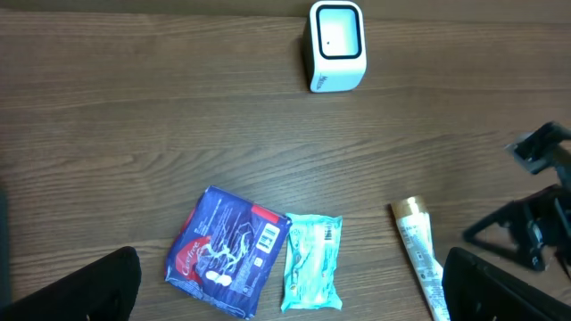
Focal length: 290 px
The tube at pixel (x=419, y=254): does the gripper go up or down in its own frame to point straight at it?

It's down.

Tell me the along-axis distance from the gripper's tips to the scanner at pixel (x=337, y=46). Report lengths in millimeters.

414mm forward.

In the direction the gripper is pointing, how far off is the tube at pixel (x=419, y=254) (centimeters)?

24.3cm ahead.

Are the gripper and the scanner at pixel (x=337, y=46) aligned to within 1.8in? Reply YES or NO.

NO

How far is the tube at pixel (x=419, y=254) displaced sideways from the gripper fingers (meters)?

Roughly 0.191m right for the tube at pixel (x=419, y=254).

